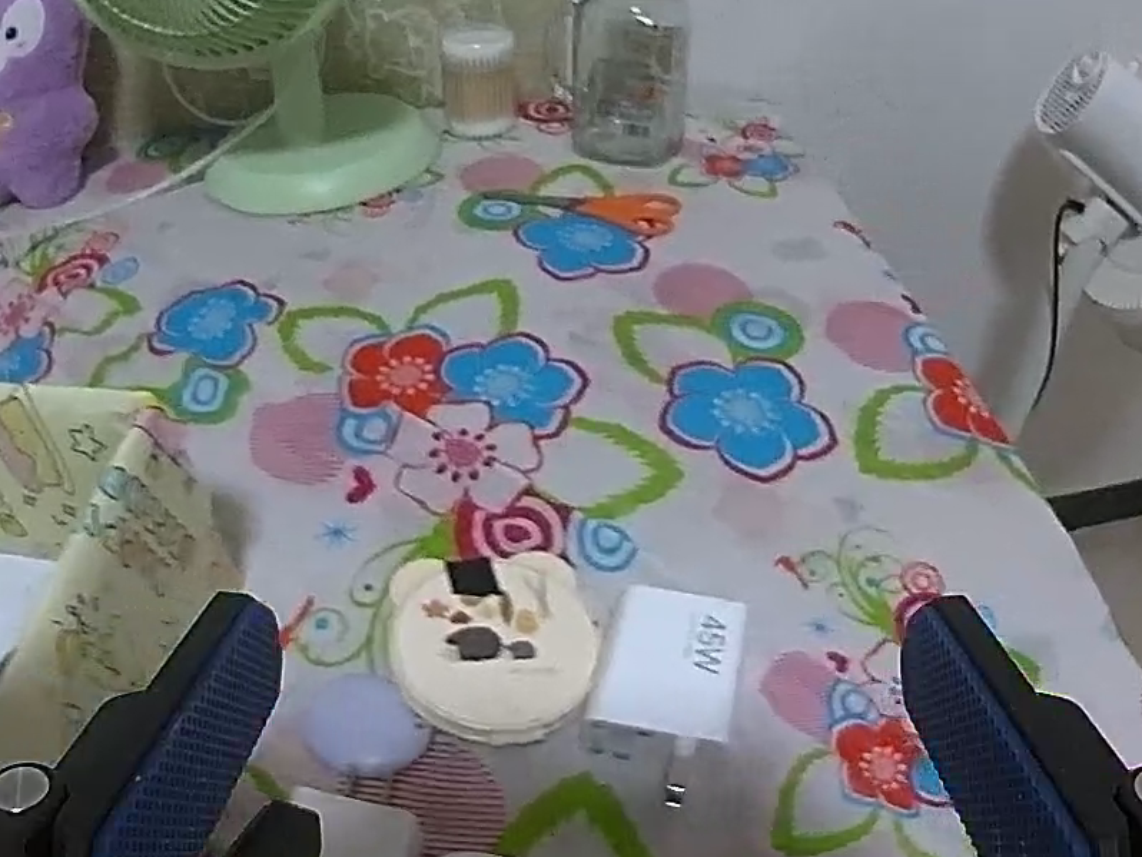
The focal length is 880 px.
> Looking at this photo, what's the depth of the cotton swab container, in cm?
I'd say 60.8 cm.
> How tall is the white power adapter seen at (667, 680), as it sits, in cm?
Its top is 2.6 cm up.
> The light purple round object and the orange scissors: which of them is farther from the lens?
The orange scissors sits farther back.
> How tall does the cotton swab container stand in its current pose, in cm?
Its top is 7.5 cm up.
